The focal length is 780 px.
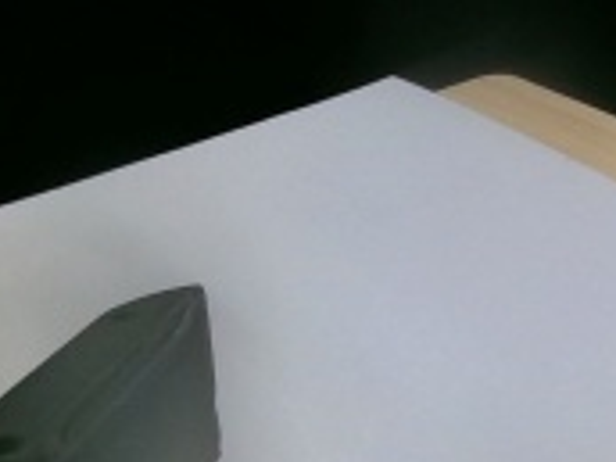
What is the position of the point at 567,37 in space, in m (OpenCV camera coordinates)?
(0.403, -0.303, 1.176)

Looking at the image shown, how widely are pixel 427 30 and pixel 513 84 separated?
1.490ft

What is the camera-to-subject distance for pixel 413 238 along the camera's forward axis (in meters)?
0.40

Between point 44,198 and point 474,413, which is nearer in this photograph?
point 474,413

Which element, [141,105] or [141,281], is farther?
[141,105]

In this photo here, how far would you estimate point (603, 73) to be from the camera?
1247mm

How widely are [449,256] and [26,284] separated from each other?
20.9 cm

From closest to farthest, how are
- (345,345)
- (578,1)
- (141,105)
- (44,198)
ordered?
(345,345) < (44,198) < (141,105) < (578,1)

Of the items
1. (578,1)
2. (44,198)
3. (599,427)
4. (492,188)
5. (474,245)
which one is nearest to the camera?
(599,427)

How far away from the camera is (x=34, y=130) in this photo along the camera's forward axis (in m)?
0.83

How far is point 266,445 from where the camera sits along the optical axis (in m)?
0.29

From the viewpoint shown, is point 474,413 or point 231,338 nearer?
point 474,413

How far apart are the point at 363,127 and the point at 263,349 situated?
0.22 m

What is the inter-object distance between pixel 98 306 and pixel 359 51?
67.9 centimetres

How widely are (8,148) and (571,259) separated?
0.62 meters

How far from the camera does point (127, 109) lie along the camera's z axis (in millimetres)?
869

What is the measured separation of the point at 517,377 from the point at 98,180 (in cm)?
31.1

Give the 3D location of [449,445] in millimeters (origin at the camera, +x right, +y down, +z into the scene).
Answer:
(51, 78, 275)

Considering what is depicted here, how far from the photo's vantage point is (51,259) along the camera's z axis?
1.435ft

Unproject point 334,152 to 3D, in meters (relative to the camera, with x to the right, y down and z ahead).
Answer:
(0.019, -0.049, 0.497)

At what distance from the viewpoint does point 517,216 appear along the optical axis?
0.40 metres

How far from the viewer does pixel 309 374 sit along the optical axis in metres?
0.32

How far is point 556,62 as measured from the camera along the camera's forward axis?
1183 millimetres
